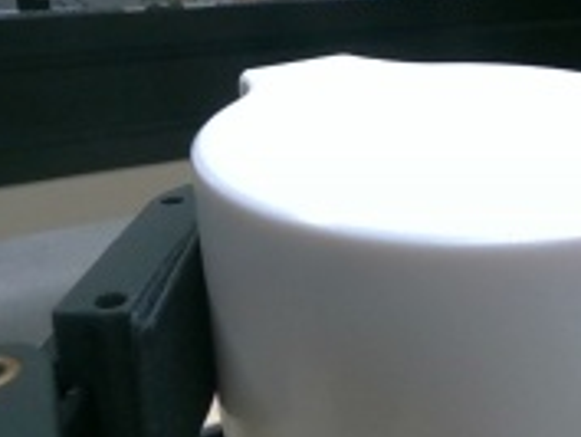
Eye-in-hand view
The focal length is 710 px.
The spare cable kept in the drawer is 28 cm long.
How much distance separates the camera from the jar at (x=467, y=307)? Estimated at 5.3 cm.
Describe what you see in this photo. A large, smooth white rounded object fills the right side of the view, and its top is very brightly lit. A dark block, which looks like part of a gripper, sits against its left side. Behind them are a pale surface and a dark band, all rather blurry.
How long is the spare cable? The spare cable is 28 cm long.
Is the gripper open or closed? Can't tell; only one side is visible
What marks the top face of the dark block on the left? Two round holes
